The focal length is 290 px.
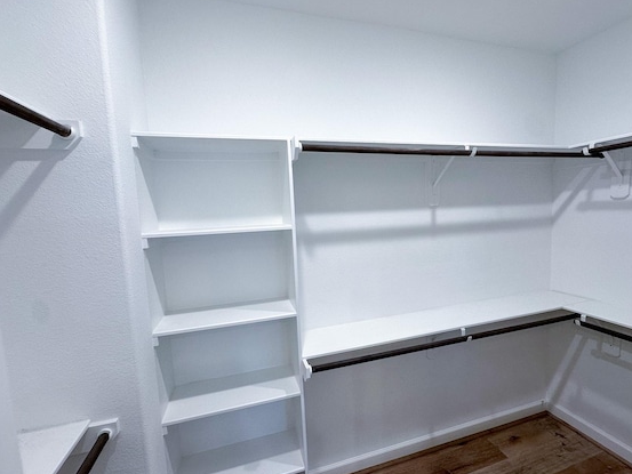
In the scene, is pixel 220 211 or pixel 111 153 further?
pixel 220 211

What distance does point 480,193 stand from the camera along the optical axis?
1.82 m

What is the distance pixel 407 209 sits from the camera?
1.69m

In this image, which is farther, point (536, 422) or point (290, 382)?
point (536, 422)

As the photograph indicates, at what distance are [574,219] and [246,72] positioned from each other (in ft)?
7.20

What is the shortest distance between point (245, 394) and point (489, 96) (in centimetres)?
215

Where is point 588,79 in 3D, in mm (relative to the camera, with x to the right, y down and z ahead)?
(1683, -973, 1759)

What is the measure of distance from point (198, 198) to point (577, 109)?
2.36 metres

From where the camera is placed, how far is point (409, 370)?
5.87 ft

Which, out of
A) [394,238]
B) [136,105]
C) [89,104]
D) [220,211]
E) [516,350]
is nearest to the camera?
[89,104]

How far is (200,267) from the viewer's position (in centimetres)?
140

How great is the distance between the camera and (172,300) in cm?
139

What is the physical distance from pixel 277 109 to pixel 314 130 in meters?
0.21

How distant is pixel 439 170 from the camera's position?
1.70 m

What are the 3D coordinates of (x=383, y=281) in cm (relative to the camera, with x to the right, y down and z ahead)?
(40, 26, 169)

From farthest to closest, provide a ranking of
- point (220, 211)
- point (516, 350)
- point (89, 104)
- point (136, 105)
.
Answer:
point (516, 350)
point (220, 211)
point (136, 105)
point (89, 104)

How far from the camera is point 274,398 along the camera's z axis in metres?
1.27

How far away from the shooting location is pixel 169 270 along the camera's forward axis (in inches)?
54.2

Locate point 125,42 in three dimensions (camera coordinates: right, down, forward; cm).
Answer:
(-70, -71, 111)

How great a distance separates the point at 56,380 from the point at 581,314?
2.45m

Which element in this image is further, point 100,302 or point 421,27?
point 421,27

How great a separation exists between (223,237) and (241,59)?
84cm

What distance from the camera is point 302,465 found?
1323 mm
